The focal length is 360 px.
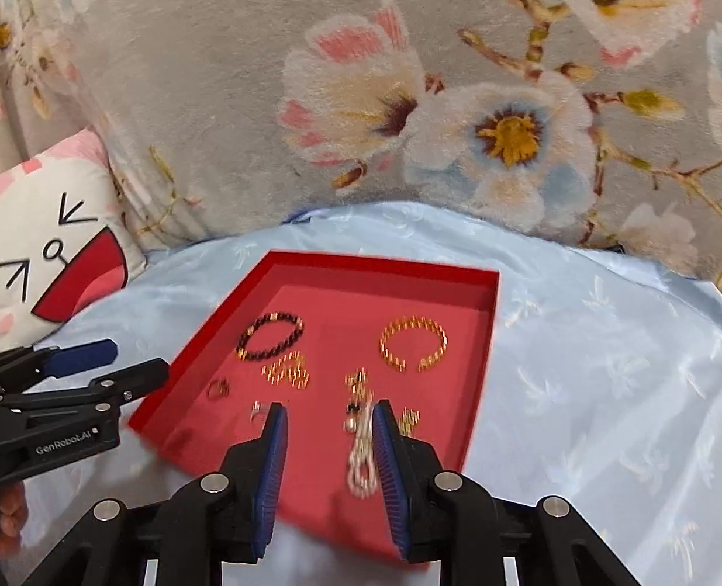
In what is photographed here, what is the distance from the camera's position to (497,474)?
217mm

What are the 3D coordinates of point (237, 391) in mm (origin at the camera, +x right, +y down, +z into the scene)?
(-110, 87, 302)

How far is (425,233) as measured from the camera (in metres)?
0.40

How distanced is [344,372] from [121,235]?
0.47 meters

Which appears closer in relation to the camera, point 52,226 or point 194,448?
point 194,448

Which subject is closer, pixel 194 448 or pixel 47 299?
pixel 194 448

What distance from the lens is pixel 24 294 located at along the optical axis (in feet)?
1.23

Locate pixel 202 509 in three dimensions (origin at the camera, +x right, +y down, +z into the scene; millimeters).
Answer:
(-33, 45, 61)

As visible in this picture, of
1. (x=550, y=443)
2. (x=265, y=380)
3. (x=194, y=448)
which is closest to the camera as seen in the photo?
(x=550, y=443)

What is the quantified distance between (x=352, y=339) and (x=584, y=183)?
0.30 meters

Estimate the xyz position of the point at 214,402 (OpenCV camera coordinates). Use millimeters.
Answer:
(-130, 97, 294)

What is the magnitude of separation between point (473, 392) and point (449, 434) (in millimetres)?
42

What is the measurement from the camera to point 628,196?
12.39 inches

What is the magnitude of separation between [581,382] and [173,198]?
0.59m

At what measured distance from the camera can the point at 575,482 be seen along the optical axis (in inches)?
7.81

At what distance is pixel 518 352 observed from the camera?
0.977 ft

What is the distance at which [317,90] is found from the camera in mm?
349

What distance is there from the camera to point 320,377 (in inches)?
11.90

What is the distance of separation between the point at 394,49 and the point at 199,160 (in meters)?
0.31

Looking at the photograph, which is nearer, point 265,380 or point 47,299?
point 265,380

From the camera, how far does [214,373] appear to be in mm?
320

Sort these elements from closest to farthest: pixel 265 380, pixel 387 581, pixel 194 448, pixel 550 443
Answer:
pixel 387 581 < pixel 550 443 < pixel 194 448 < pixel 265 380

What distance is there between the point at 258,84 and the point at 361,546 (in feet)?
1.48
